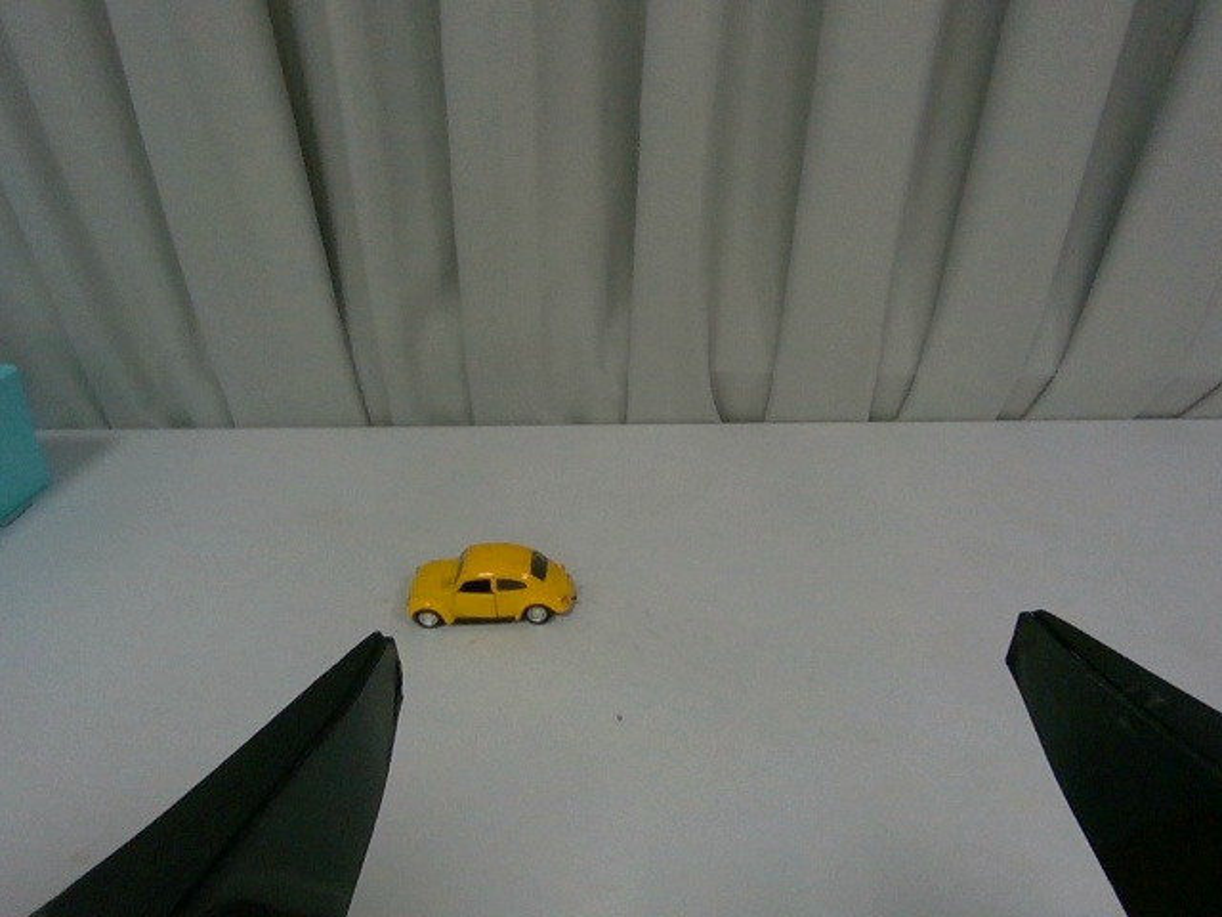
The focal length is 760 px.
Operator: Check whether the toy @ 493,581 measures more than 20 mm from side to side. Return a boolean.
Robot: true
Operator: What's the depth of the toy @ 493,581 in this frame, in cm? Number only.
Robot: 43.0
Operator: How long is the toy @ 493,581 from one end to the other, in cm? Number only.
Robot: 9.4
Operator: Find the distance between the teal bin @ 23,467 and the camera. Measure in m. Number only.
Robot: 0.561
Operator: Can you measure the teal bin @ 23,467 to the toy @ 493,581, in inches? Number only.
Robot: 15.7
